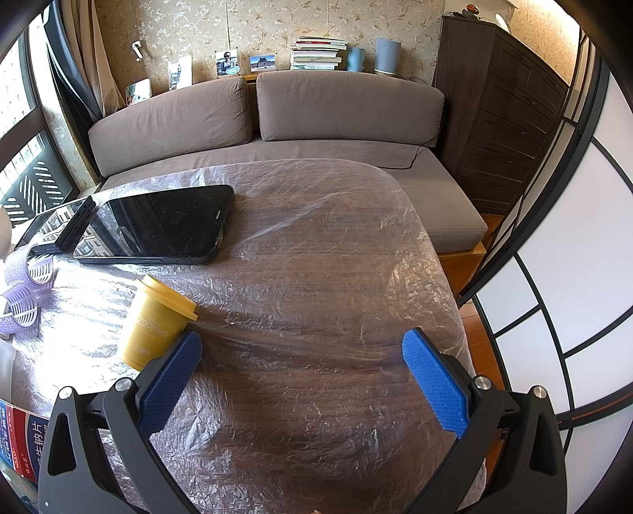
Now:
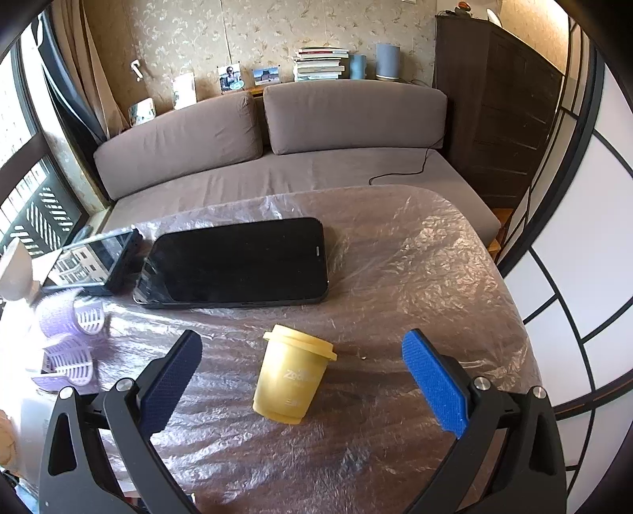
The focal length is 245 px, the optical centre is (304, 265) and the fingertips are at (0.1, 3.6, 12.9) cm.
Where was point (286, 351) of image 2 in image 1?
[145, 300]
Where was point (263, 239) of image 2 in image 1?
[177, 203]
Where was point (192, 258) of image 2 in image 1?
[121, 220]
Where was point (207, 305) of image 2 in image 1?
[119, 260]
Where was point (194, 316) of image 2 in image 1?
[112, 270]
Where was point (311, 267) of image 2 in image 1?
[206, 228]
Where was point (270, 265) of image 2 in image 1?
[174, 226]
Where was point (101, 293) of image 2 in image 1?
[54, 251]
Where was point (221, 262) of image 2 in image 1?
[139, 223]
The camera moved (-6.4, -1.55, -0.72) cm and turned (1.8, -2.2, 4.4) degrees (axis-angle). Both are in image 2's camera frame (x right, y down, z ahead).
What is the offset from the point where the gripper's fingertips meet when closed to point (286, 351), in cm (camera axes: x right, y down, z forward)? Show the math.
In image 1: (145, 300)
Lens distortion: too large to triangulate
Depth by eye ≈ 10.7 cm
Right of the camera = (x - centre x) × depth / focal length = (286 - 304) × 10.7 / 245 = -0.8 cm
Down from the camera = (y - centre y) × depth / focal length = (351 - 265) × 10.7 / 245 = 3.8 cm
From the fingertips = (right, down, depth) - fingertips = (-0.8, 3.8, 10.7) - (0.1, 3.6, 12.9) = (-0.9, 0.2, -2.2) cm
Between the fingers? yes
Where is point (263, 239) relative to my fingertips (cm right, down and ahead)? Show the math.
In image 1: (177, 203)
Lens distortion: too large to triangulate
Depth by eye ≈ 18.0 cm
Right of the camera = (x - centre x) × depth / focal length = (263 - 304) × 18.0 / 245 = -3.0 cm
Down from the camera = (y - centre y) × depth / focal length = (239 - 265) × 18.0 / 245 = -1.9 cm
From the fingertips = (right, down, depth) - fingertips = (-3.0, -1.9, 18.0) - (0.1, 3.6, 12.9) = (-3.1, -5.5, 5.1) cm
Between the fingers? no
